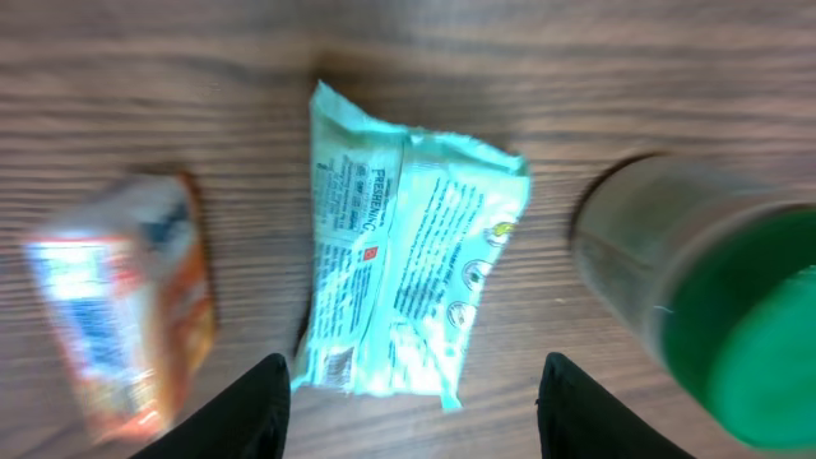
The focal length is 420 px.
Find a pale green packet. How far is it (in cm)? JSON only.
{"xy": [421, 193], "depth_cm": 13.3}
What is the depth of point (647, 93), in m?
0.155
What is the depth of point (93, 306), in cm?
11.2
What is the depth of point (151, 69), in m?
0.137
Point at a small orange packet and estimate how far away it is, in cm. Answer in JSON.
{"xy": [117, 259], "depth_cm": 10.9}
